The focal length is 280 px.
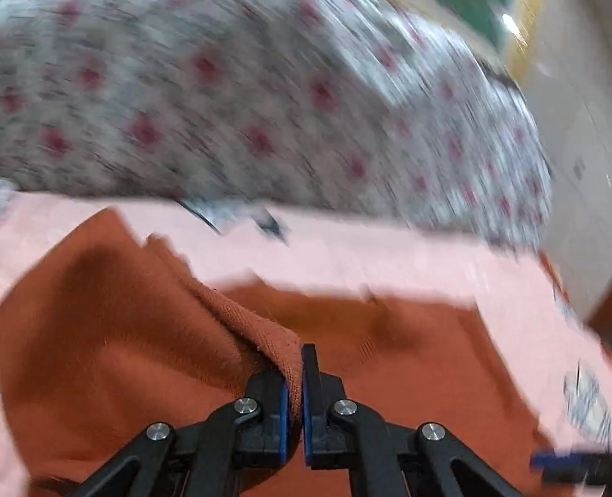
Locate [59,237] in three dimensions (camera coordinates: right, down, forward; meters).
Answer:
(-0.278, -0.022, 0.234)

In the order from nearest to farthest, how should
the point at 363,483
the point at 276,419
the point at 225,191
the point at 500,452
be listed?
the point at 363,483, the point at 276,419, the point at 500,452, the point at 225,191

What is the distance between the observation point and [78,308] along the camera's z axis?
0.109m

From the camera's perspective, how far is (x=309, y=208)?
42.8 cm

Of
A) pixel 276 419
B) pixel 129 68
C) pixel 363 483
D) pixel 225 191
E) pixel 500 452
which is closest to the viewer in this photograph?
pixel 363 483

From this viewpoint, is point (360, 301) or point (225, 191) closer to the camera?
point (360, 301)

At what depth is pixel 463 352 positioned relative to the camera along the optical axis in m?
0.300

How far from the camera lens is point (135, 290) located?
0.117 metres

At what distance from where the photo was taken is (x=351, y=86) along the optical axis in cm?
33.0

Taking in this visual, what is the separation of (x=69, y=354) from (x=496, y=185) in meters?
0.732

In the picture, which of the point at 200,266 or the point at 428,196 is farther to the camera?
the point at 428,196

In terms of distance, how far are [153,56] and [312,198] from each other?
0.975 feet

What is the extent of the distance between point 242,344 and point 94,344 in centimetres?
8.4

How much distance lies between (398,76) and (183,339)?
0.437 meters

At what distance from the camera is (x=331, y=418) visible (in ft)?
0.228

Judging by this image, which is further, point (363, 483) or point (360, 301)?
point (360, 301)

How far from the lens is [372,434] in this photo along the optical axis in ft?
0.197

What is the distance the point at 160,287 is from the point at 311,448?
9.8cm

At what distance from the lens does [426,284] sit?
1.300 ft

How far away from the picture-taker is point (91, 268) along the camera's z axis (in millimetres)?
112

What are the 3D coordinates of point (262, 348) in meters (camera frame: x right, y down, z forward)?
(-0.017, 0.039, 0.106)

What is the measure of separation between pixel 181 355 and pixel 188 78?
30.1 cm

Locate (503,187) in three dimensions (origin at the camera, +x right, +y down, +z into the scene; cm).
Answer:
(46.1, -15.5, 54.1)
